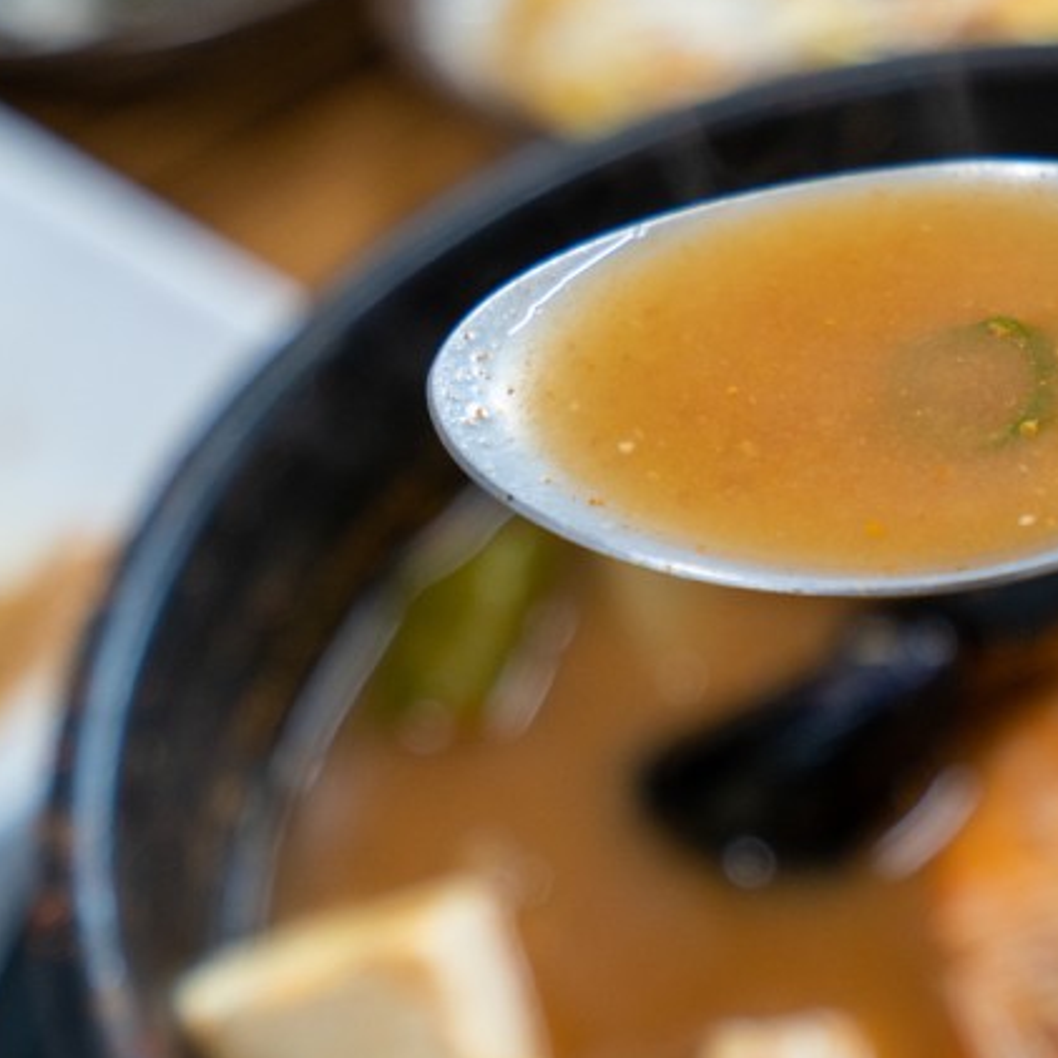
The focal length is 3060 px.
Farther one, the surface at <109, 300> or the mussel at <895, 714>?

the surface at <109, 300>

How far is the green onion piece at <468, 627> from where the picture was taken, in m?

0.350 m

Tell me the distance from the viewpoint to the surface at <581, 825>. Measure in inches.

13.5 in

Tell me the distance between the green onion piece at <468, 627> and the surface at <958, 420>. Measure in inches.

3.5 in

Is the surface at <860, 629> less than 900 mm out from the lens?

yes

